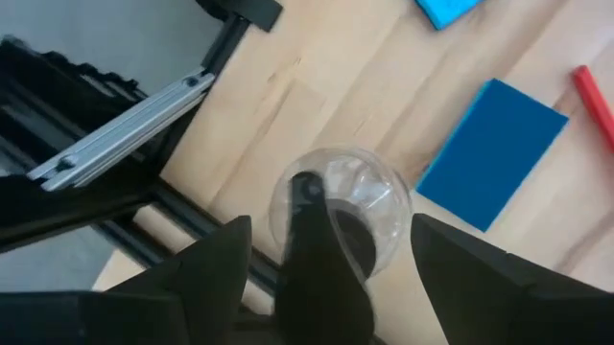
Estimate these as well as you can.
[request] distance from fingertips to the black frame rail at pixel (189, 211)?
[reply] 0.20m
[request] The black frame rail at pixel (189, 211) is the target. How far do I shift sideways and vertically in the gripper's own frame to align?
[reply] 0.11m to the left, then 0.07m down
